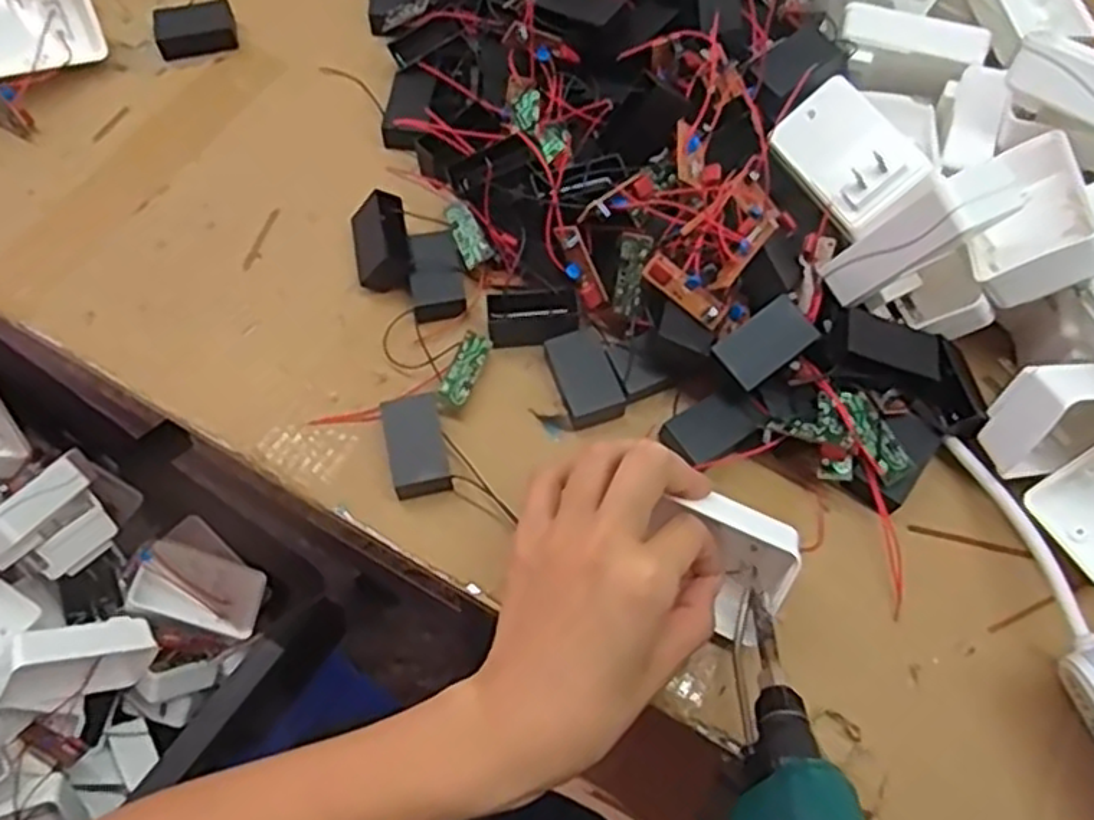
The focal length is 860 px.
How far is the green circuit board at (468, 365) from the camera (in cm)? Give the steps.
Edges: (483, 335), (447, 404)
Real size: about 4.1 cm
Apparent size = sqrt((483 - 447)^2 + (404 - 335)^2) = 78 px
Depth = focal length * real size / apparent size = 860 * 4.1 / 78 = 45.2 cm
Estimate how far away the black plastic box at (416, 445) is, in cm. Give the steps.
Edges: (408, 395), (426, 495)
Real size: about 5.1 cm
Apparent size = sqrt((426 - 408)^2 + (495 - 395)^2) = 102 px
Depth = focal length * real size / apparent size = 860 * 5.1 / 102 = 43.0 cm
